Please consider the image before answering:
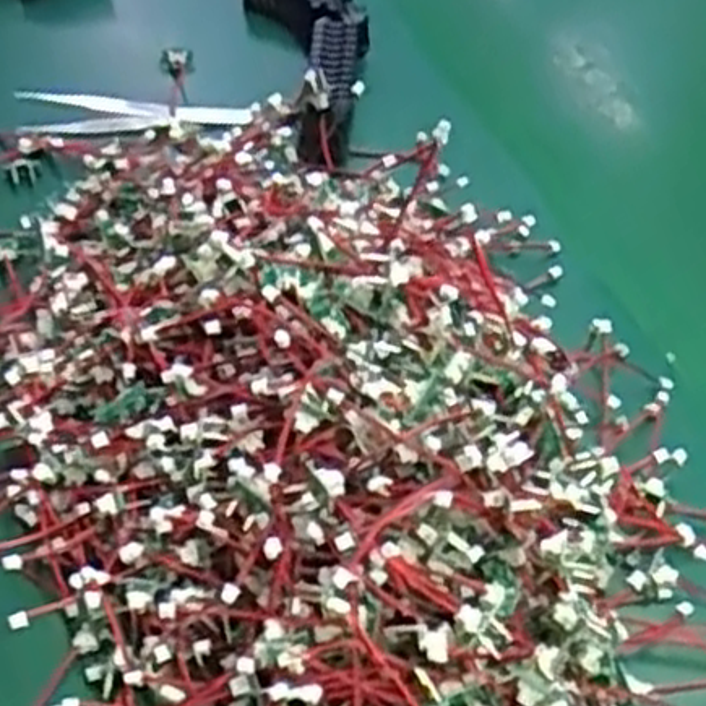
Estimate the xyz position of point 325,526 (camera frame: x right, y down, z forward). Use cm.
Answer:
(-0.8, 5.0, 32.6)

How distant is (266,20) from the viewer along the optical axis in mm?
605

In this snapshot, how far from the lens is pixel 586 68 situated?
1.377 meters

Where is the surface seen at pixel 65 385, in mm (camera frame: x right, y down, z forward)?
(-100, 11, 395)

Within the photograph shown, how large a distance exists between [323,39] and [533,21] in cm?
95.2

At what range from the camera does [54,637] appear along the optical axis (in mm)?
341

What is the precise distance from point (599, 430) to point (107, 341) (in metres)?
0.174

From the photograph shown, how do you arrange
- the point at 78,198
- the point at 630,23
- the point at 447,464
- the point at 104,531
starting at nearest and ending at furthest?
the point at 447,464
the point at 104,531
the point at 78,198
the point at 630,23

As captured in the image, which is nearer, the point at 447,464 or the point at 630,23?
the point at 447,464

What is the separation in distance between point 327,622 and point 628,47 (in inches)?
47.96

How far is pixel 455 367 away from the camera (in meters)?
0.349

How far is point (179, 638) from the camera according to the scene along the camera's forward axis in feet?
1.107

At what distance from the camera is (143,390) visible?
372 millimetres

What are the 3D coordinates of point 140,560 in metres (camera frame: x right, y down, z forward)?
(-0.065, 0.064, 0.345)

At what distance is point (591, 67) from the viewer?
139.4cm

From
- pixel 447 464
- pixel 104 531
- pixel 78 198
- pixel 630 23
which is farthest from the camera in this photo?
pixel 630 23

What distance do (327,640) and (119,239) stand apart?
19.5 cm

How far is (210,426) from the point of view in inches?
14.01

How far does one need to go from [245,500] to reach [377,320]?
7.2 centimetres

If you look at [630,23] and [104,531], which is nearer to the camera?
[104,531]

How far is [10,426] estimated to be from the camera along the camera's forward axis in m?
0.382

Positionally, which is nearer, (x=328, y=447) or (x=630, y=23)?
(x=328, y=447)

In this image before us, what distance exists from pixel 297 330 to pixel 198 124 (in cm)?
19.0
